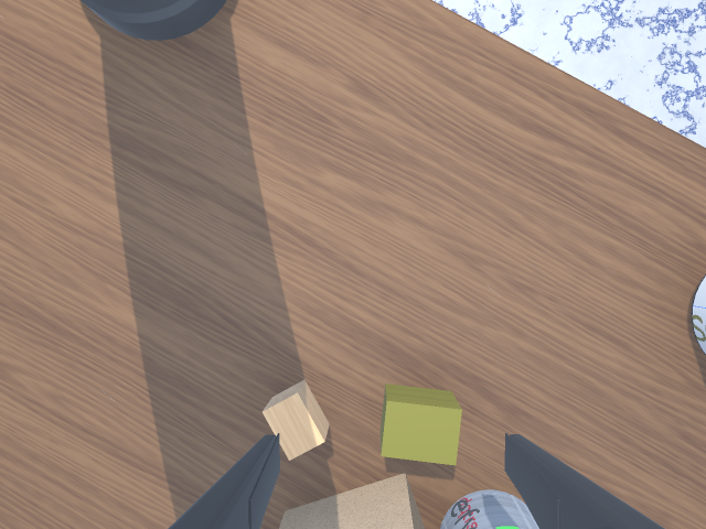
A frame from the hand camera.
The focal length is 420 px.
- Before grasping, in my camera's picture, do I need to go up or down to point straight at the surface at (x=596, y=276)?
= up
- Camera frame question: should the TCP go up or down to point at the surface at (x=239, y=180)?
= up
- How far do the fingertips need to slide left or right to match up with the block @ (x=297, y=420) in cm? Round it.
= 4 to the left
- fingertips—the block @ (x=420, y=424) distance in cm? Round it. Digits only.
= 7
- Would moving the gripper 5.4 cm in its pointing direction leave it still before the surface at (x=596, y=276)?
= Yep.
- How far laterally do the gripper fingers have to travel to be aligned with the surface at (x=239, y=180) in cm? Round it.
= 7 to the left
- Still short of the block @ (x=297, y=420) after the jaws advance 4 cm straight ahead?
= Yep.
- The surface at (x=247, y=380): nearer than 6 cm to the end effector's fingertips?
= Nope.
